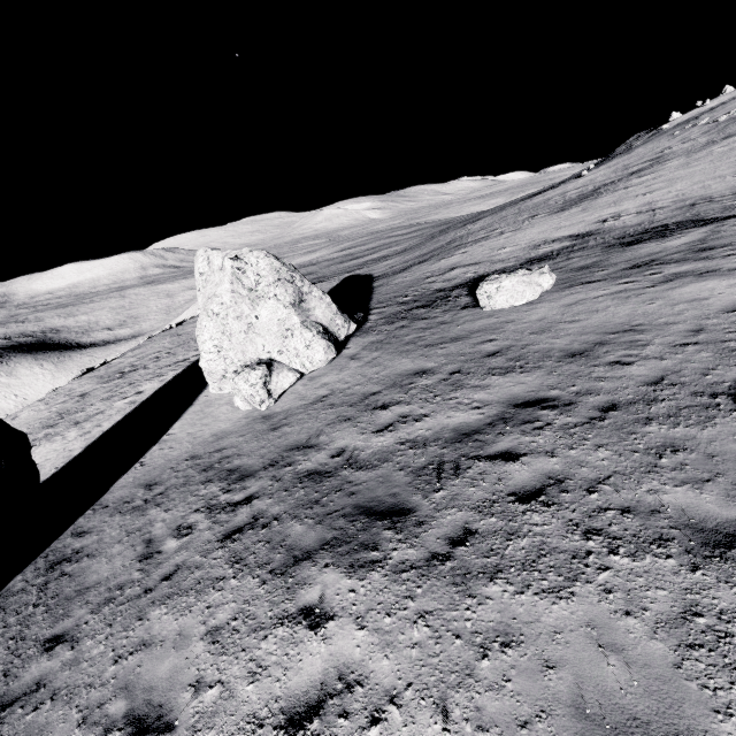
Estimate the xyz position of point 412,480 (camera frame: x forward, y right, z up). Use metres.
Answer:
(7.02, 0.84, -2.14)

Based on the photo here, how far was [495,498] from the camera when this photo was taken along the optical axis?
5938 mm

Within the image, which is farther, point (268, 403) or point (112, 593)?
point (268, 403)

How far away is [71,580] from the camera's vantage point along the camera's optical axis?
871 cm

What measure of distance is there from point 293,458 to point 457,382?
481cm

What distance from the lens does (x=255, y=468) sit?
32.5ft

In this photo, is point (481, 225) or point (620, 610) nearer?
point (620, 610)

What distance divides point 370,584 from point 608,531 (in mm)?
3290

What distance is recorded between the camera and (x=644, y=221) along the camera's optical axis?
19953 millimetres

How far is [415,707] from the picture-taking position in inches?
149

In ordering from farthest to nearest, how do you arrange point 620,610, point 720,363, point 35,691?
point 720,363 → point 35,691 → point 620,610

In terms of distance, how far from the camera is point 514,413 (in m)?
7.99

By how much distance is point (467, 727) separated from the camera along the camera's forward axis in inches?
139

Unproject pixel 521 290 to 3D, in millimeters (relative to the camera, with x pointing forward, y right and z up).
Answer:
(14062, 5867, 2966)

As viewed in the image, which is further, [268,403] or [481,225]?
[481,225]

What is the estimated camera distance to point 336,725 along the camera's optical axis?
3.94 m

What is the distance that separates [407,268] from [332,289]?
9.47m

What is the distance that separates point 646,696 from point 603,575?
47.0 inches

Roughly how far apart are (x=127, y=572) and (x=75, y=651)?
1.63 meters

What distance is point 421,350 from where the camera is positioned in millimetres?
13164

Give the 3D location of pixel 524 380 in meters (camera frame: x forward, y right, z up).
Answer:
(9.04, 3.86, -0.30)

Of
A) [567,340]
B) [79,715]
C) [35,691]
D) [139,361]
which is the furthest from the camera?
[139,361]

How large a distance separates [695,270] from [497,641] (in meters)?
13.8
